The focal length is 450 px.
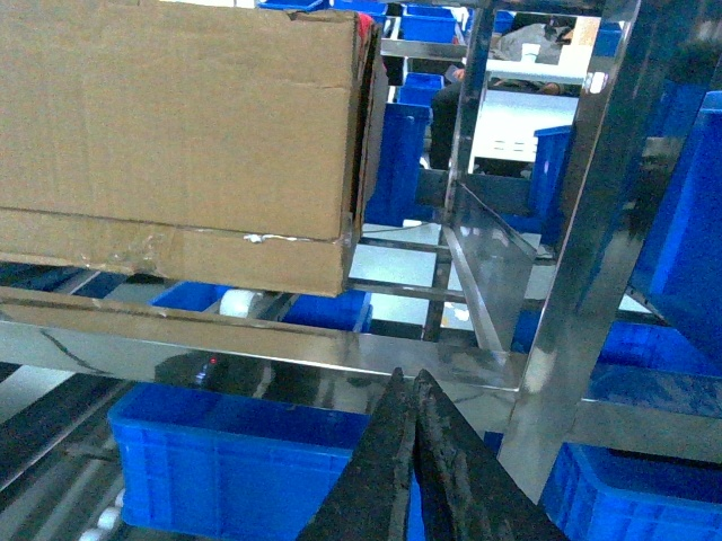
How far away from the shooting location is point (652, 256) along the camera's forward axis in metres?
0.394

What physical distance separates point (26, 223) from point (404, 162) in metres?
0.475

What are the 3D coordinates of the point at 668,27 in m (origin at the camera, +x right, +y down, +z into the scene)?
(0.128, -0.108, 0.194)

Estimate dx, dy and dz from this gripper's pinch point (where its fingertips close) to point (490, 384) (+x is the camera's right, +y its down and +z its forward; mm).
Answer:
(67, 44, 182)

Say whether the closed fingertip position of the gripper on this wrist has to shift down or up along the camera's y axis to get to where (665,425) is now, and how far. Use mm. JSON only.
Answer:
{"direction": "down", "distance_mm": 66}

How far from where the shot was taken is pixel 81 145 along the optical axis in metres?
0.317

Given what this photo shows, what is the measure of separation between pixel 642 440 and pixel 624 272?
11.5 cm

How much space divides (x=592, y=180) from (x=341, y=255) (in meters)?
0.173

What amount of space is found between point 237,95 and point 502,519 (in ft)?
0.986

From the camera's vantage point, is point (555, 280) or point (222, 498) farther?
point (222, 498)

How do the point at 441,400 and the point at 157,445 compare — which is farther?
the point at 157,445

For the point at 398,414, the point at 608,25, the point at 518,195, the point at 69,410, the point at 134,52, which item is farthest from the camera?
the point at 518,195

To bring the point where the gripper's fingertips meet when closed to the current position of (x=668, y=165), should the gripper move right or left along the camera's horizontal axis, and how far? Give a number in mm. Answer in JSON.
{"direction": "right", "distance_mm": 134}

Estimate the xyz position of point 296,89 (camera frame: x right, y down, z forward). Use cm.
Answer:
(-4.8, -12.3, 29.4)

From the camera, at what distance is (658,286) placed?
0.389 m

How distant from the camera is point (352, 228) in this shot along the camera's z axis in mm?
355

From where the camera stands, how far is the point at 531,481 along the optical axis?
29.4 cm

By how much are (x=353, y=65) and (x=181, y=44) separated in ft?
0.368

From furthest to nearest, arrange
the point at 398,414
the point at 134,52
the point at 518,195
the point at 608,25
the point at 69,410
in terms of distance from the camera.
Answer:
the point at 518,195 > the point at 69,410 > the point at 134,52 > the point at 608,25 > the point at 398,414

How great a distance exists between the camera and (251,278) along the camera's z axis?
341 mm

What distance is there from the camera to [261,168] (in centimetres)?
31.2

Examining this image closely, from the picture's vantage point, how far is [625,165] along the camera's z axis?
0.713ft

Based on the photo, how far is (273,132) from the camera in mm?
303

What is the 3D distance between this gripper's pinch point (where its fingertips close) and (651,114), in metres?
0.189

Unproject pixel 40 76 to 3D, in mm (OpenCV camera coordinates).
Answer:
(-222, -137, 304)

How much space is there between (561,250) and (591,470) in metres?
0.415
